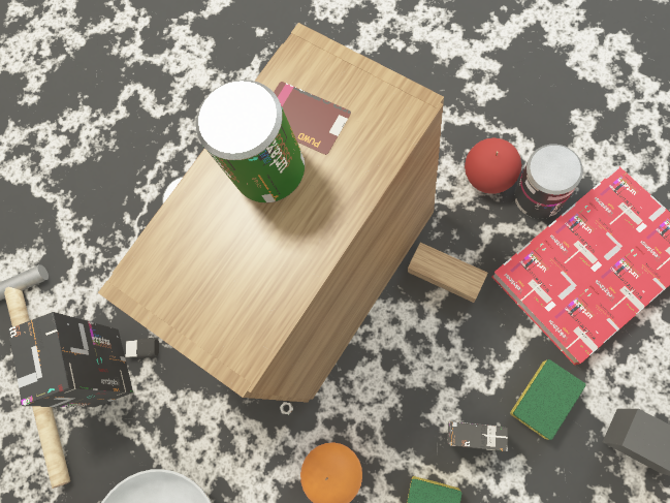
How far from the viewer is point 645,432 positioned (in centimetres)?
69.8

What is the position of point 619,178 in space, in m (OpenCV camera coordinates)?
(0.417, -0.107, 0.832)

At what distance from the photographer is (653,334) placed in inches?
31.48

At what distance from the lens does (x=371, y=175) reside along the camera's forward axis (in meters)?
0.567

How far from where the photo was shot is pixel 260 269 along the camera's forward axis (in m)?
0.556

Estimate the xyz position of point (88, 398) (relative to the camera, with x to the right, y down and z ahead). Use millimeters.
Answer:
(-341, 203, 805)

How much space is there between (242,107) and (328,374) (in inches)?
18.84

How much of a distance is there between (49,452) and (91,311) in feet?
0.701

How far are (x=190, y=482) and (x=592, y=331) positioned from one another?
0.590 meters

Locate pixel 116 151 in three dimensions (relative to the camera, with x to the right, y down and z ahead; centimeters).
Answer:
(-37.5, -17.2, 99.6)

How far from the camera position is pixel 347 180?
56.9 centimetres

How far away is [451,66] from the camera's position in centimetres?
95.3

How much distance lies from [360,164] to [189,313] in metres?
0.220

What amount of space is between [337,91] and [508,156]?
1.098 ft

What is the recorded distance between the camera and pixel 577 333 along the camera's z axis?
78.4 cm

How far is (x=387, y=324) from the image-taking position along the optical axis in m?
0.854

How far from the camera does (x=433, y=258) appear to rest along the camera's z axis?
0.841m

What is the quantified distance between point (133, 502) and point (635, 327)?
75.2 centimetres
